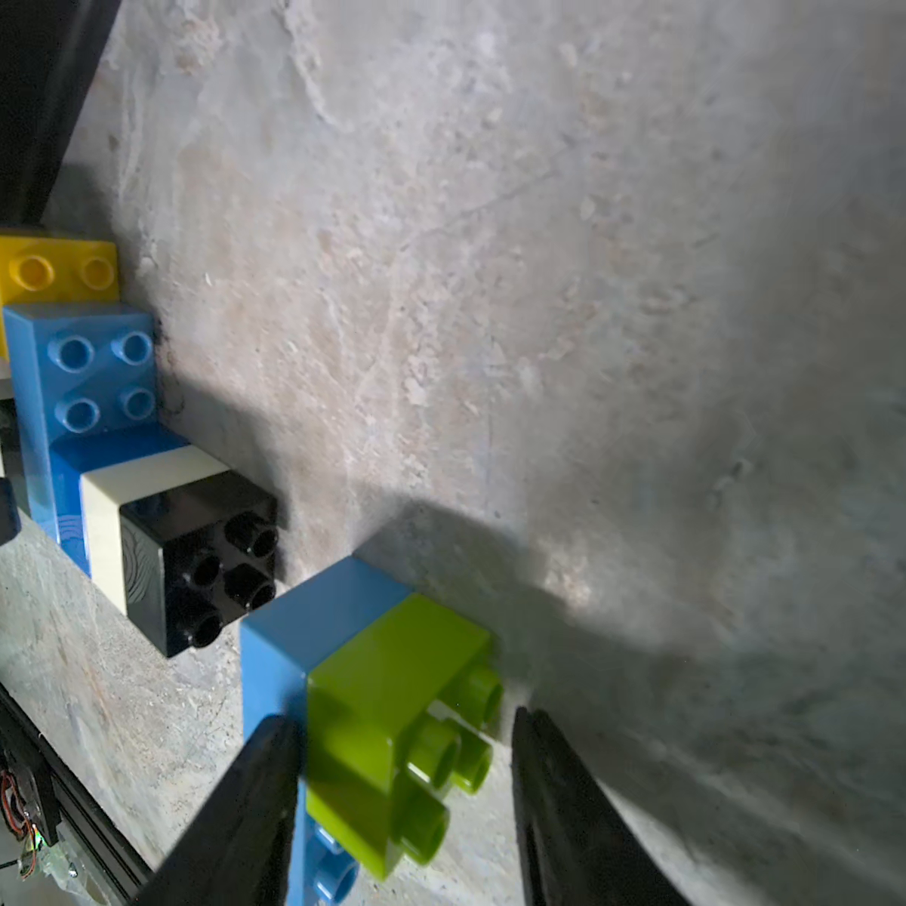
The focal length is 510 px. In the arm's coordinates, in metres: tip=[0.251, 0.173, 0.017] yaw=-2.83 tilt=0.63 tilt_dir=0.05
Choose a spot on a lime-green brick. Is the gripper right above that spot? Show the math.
Lime-green brick: at (385, 707)
Where the gripper would land: (399, 737)
Offset right in the image ≈ 0.002 m
Offset up in the image ≈ 0.014 m
Image right, in the arm's axes = (cos(yaw), sin(yaw)) = (cos(-2.83), sin(-2.83)) = (-0.952, -0.307)
Image up, in the arm's axes = (-sin(yaw), cos(yaw)) = (0.307, -0.952)
Move = offset right × image right + offset up × image up = 0.002 × (-0.952, -0.307) + 0.014 × (0.307, -0.952) = (0.002, -0.014) m
Goal = tip + move = (0.251, 0.173) + (0.002, -0.014) = (0.253, 0.159) m
Distance to move = √(0.002² + (-0.014)²) = 0.014 m
Lined up (within 0.02 m)? 0.014 < 0.02, so yes
